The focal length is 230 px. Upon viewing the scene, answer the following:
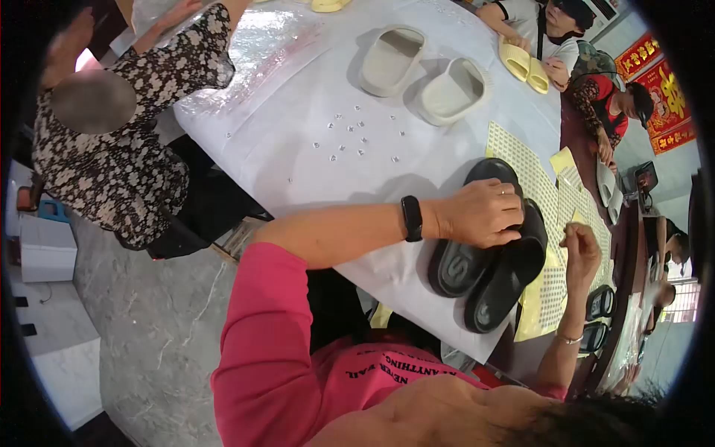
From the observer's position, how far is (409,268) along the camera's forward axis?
12.89 inches

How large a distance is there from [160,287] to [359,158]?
145.3 cm

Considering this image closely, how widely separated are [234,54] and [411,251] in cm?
51.4

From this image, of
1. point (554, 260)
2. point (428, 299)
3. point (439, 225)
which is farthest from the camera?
point (554, 260)

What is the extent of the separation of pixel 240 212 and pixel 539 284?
0.73 meters

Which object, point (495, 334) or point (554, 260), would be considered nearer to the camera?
point (495, 334)

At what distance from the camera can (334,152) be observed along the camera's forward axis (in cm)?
33.3

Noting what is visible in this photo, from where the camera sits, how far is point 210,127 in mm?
311

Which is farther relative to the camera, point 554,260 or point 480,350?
point 554,260

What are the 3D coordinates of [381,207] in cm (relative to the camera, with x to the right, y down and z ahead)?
(2.8, -2.2, 26.5)

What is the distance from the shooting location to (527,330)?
336mm

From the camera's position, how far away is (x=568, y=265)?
225 mm

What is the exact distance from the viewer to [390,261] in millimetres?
328

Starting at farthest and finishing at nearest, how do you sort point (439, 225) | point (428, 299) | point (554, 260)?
point (554, 260)
point (428, 299)
point (439, 225)

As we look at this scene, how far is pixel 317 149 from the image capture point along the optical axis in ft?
1.09

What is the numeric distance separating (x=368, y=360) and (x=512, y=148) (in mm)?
490

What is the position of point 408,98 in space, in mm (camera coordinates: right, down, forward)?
(93, -236, 367)

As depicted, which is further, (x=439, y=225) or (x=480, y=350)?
(x=480, y=350)

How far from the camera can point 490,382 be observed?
0.33 meters

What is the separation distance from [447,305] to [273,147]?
0.36m

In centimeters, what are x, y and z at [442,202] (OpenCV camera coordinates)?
(10.6, -3.0, 27.1)

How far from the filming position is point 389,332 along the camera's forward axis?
46.0cm

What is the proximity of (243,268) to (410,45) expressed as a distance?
659 mm
